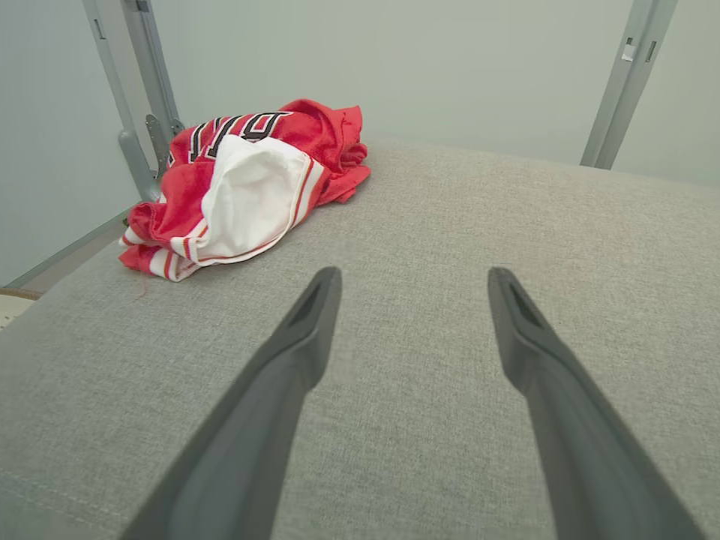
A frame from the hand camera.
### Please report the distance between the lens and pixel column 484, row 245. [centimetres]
I'd estimate 28.9 centimetres.

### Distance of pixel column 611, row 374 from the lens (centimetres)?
I'd say 19.9 centimetres.

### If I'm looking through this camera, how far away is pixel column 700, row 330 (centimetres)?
21.4 centimetres from the camera.

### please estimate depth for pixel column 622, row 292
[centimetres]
24.2 centimetres from the camera.

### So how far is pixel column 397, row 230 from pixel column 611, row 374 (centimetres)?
I'd say 18.6 centimetres.

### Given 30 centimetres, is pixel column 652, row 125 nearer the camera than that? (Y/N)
N

